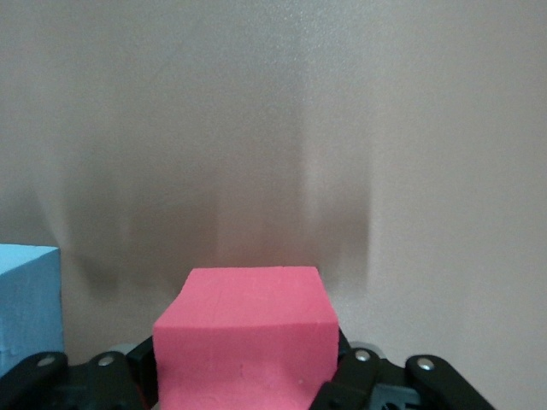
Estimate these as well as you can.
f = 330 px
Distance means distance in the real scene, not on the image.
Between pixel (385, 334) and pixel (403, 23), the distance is 15.1 centimeters.
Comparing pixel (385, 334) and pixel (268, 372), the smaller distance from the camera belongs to pixel (268, 372).
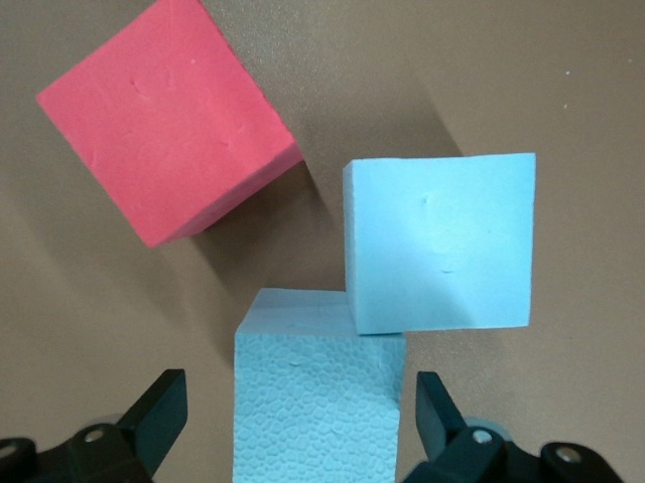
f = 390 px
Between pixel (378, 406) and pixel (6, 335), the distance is 19.0 centimeters.
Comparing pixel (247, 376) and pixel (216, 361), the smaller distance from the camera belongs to pixel (247, 376).
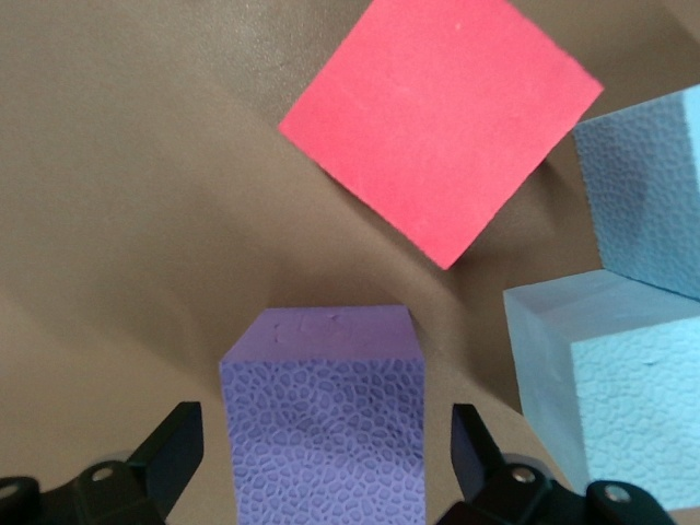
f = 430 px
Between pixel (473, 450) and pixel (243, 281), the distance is 11.1 centimeters.
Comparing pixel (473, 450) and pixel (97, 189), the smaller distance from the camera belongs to pixel (473, 450).
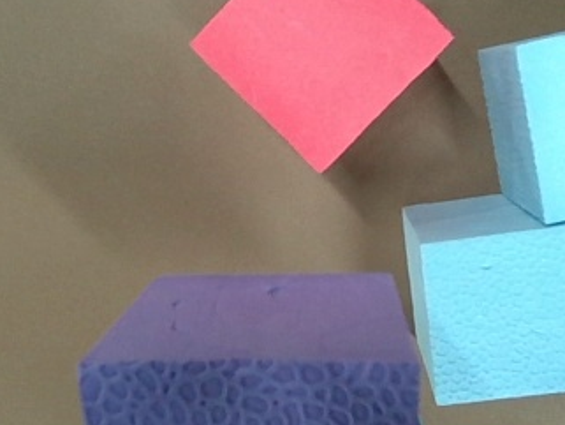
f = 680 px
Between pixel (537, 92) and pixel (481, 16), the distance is 6.6 centimeters.
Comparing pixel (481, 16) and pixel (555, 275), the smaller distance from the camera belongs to pixel (555, 275).
